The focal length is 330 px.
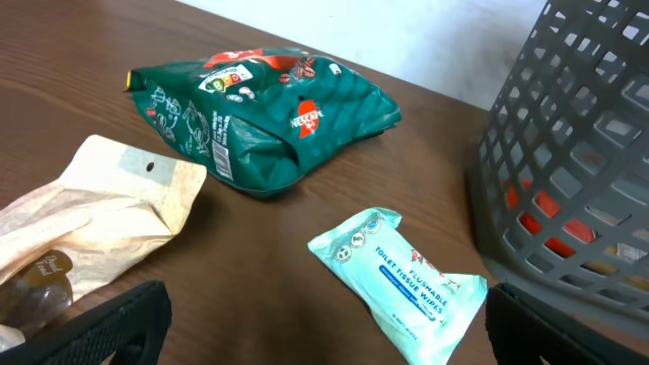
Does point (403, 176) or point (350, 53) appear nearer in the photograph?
point (403, 176)

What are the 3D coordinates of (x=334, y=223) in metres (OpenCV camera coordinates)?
(0.007, 0.037, 0.306)

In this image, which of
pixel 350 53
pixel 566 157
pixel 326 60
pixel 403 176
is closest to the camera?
pixel 566 157

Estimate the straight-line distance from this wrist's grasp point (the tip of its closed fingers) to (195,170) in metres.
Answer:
0.14

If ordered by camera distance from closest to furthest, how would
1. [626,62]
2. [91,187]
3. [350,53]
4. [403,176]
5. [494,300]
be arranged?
[494,300]
[626,62]
[91,187]
[403,176]
[350,53]

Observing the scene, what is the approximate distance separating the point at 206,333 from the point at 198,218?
0.10 metres

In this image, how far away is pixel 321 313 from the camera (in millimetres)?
240

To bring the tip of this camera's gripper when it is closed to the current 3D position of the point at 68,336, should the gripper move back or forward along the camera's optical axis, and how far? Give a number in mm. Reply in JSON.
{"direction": "back", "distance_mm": 33}

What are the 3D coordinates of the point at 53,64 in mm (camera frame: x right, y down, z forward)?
(-310, -135, 369)

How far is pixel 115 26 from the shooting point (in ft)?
1.53

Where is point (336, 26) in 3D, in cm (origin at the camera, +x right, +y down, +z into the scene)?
(1.6, -26.9, 56.5)

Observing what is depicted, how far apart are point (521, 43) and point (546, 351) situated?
1.920 ft

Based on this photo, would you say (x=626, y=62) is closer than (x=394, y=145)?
Yes

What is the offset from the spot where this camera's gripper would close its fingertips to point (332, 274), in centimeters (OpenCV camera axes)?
(0.5, 4.0, 17.1)

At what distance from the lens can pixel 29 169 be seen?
0.26m

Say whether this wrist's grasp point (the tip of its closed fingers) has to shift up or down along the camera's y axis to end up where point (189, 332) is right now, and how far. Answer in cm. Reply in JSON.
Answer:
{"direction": "down", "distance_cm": 6.2}

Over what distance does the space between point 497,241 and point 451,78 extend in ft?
1.24

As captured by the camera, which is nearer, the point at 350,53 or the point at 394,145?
the point at 394,145

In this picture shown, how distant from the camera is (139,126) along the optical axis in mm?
332

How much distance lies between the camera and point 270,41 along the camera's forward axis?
567 millimetres

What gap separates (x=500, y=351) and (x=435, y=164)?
0.35 metres

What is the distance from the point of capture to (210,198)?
29.0 cm

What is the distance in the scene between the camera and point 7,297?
0.17 m

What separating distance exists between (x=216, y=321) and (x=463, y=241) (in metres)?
0.24

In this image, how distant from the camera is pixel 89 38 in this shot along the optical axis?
42.9 centimetres

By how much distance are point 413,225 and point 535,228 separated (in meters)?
0.11

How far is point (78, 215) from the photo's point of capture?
0.19 m
